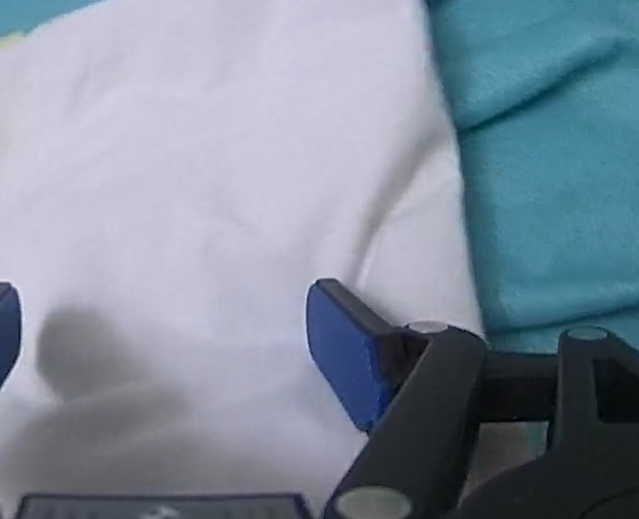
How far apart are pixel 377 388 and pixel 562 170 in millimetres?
134

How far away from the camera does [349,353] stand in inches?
4.62

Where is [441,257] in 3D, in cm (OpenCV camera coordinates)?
(2.6, 0.0, 15.2)

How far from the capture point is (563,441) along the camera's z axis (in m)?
0.073

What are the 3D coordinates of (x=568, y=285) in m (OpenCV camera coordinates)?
(0.070, 0.009, 0.197)

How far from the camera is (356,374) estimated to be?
0.377 feet

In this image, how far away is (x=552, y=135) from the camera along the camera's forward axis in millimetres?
222

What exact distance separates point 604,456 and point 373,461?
0.024m

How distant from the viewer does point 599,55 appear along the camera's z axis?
0.224m

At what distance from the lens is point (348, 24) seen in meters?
0.202

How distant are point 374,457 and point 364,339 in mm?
40

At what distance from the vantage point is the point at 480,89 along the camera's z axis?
0.225 meters

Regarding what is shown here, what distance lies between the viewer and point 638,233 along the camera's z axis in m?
0.198

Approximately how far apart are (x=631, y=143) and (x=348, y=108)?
0.320 feet

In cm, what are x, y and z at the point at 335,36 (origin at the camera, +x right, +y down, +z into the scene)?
(0.6, -6.3, 20.2)

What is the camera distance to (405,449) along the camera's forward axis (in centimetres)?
7.4

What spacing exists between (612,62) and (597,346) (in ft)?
0.540
